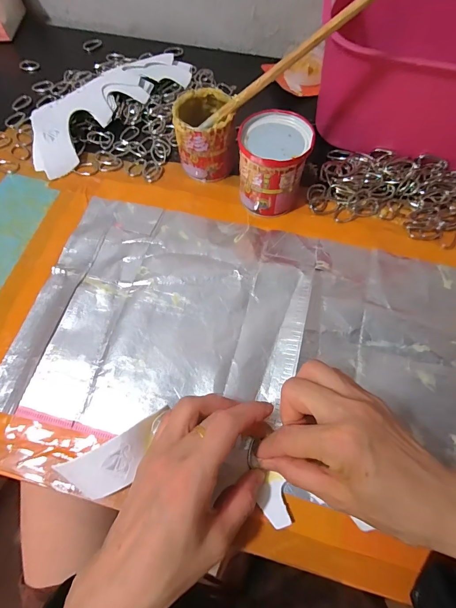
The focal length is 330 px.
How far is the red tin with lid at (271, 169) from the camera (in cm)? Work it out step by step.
Edge pixels: (274, 109), (274, 216)
Physical size ≈ 11.0 cm
Size in the image = 216 - 109 = 107 px
Distance = focal length × physical size / size in the image = 330 × 11.0 / 107 = 33.9 cm
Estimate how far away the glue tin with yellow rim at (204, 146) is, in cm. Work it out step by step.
Edge pixels: (199, 88), (215, 181)
Physical size ≈ 10.4 cm
Size in the image = √((215 - 199)² + (181 - 88)²) = 94 px
Distance = focal length × physical size / size in the image = 330 × 10.4 / 94 = 36.5 cm
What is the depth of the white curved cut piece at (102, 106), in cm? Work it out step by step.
Edge pixels: (31, 158), (173, 53)
Physical size ≈ 21.6 cm
Size in the image = √((173 - 31)² + (158 - 53)²) = 177 px
Distance = focal length × physical size / size in the image = 330 × 21.6 / 177 = 40.3 cm
